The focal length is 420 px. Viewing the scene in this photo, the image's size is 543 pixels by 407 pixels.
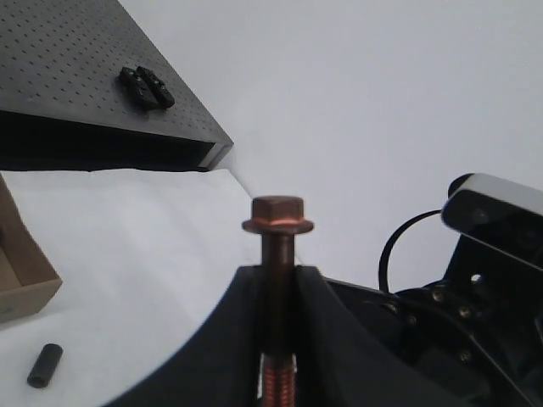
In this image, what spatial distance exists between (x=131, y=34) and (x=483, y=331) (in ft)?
3.22

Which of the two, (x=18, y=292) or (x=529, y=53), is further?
(x=529, y=53)

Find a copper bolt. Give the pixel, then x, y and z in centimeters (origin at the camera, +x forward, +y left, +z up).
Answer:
(278, 246), at (10.7, -0.2, -1.6)

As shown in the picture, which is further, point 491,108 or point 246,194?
point 246,194

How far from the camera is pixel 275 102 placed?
0.89 meters

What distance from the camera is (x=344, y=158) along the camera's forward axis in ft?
2.70

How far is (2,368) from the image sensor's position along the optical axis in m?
0.35

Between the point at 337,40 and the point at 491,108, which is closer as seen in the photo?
the point at 491,108

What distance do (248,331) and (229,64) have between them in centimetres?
91.4

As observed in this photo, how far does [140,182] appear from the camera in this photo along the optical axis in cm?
67.6

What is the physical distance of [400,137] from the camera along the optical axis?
0.77 meters

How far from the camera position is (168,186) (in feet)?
2.39

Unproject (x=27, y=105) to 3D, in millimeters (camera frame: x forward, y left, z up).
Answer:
(525, 303, 99)

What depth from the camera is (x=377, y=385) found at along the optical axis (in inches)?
2.49

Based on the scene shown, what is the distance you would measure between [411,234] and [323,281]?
710mm

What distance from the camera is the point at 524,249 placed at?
0.20m

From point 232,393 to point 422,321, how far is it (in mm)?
171

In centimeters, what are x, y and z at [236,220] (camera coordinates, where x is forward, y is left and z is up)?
(80.6, 6.9, -6.9)
